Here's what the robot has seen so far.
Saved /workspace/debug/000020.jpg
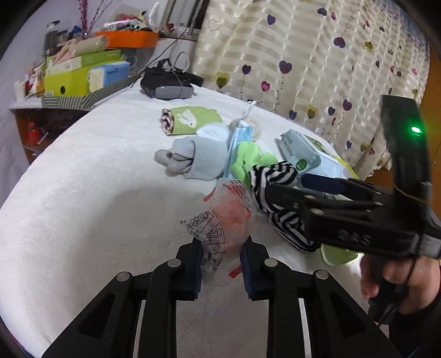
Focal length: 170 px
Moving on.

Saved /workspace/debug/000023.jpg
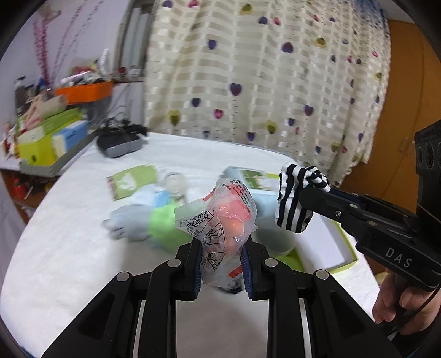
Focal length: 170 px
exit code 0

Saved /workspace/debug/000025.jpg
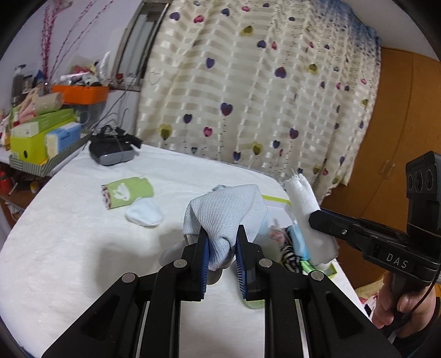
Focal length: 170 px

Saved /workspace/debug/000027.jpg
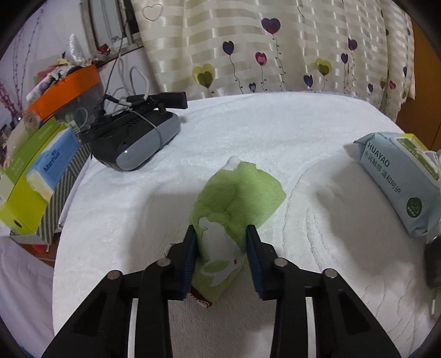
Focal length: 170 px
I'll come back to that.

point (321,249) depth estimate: 4.7 inches
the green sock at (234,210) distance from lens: 4.6 inches
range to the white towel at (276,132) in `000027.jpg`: 9.2 inches
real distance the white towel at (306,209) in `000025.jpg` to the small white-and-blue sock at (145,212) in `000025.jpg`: 9.5 inches
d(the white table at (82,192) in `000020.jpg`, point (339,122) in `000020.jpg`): 43.5 inches
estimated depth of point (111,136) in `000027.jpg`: 7.0 inches
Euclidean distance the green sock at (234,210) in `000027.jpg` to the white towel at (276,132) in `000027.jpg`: 6.6 inches
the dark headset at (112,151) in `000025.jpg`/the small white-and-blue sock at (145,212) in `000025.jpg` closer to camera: the small white-and-blue sock
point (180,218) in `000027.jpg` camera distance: 6.2 inches
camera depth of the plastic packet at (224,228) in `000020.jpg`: 3.7 inches
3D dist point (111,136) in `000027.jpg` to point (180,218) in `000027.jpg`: 5.5 inches
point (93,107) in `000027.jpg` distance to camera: 15.9 inches
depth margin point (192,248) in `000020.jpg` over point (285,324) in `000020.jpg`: 1.9 inches
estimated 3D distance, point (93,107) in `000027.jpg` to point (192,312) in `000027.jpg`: 24.4 inches
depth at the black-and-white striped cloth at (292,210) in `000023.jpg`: 5.7 inches
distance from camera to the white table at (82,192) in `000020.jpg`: 5.8 inches
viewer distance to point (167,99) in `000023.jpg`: 24.1 inches
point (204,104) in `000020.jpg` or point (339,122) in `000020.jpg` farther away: point (339,122) in `000020.jpg`
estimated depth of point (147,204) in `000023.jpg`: 10.1 inches
